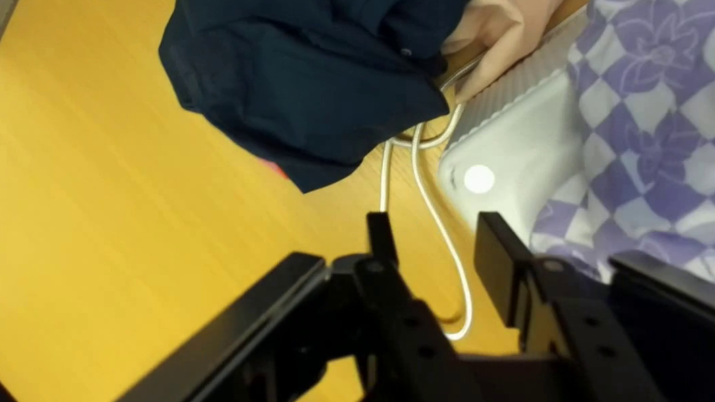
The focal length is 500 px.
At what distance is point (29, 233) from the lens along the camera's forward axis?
63.8cm

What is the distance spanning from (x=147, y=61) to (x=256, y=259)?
8.83 inches

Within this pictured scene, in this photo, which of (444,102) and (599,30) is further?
(444,102)

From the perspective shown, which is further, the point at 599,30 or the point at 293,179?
the point at 293,179

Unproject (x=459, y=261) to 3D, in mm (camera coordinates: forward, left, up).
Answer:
(416, -85, -50)

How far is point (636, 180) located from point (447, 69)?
0.215m

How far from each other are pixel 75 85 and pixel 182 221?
7.29 inches

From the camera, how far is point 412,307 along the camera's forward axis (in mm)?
102

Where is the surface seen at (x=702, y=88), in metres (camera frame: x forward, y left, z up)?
(0.159, -0.110, 0.036)

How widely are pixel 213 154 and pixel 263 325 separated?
416mm

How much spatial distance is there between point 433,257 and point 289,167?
15.8 cm

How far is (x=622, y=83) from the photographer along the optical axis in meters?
0.178

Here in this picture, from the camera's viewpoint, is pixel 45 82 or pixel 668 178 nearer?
pixel 668 178

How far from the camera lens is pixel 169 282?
572 mm

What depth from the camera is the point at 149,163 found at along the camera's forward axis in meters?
0.525

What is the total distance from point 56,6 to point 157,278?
1.012ft

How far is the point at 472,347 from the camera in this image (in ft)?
1.478

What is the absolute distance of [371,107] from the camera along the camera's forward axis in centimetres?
32.0

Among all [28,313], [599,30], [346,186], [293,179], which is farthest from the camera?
[28,313]

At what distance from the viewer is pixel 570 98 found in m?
0.214

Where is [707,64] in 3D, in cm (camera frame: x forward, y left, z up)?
(15.8, -11.1, 4.3)

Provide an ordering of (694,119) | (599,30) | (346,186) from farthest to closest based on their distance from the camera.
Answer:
(346,186)
(599,30)
(694,119)

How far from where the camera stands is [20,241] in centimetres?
65.0
